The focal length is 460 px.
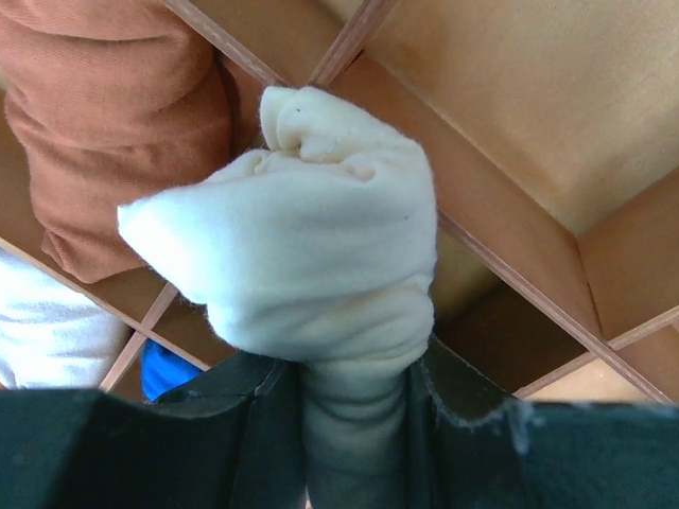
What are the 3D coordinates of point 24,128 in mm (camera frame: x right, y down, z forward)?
(-80, -32, 122)

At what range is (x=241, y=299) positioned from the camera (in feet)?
0.257

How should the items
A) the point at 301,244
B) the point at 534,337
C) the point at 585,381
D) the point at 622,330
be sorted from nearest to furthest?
the point at 301,244, the point at 622,330, the point at 534,337, the point at 585,381

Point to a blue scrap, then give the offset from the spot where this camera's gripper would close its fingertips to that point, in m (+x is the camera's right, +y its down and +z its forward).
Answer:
[167, 371], offset (-0.062, 0.019, 0.003)

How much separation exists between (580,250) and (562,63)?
0.055 m

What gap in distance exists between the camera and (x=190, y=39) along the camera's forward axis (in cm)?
10.5

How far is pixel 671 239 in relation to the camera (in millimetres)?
105

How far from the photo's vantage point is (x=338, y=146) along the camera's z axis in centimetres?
7.9

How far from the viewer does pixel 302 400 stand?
9.6cm

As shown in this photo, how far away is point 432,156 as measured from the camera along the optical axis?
11.1cm

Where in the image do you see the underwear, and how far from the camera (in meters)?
(299,233), 0.073 meters

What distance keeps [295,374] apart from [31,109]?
0.091m

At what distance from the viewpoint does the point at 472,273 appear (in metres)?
0.155

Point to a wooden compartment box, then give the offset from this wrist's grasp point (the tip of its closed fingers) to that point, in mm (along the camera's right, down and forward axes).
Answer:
(521, 243), offset (39, -22, -38)

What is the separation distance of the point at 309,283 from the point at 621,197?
0.103 metres

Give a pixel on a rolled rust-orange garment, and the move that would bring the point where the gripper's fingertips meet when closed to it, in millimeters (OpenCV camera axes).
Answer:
(119, 117), offset (-59, -52, -36)

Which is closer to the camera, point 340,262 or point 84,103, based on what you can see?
point 340,262

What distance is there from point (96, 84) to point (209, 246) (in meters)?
0.061

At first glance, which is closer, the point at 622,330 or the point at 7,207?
the point at 622,330

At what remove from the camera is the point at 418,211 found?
0.077 m

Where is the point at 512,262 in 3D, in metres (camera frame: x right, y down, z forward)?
(0.040, 0.002, 0.102)
